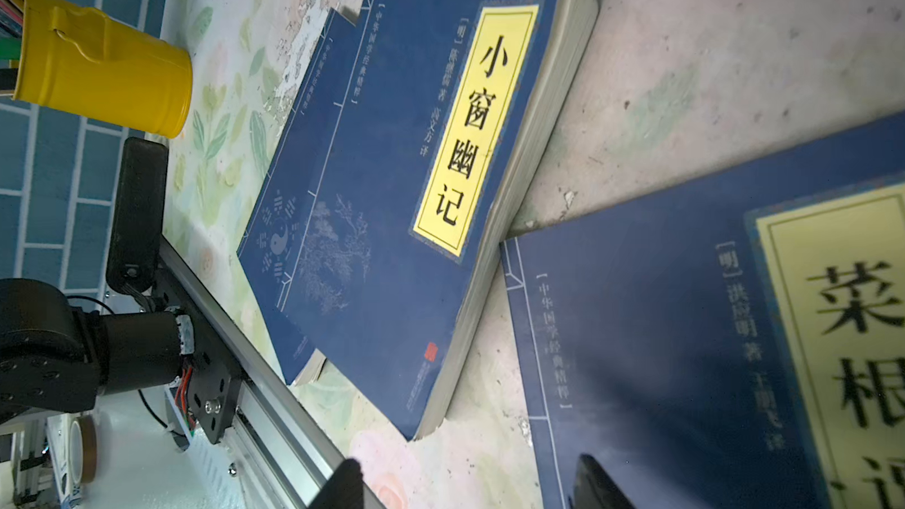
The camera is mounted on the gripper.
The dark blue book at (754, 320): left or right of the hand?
right
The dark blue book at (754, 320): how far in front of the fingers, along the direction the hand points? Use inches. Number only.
1.1
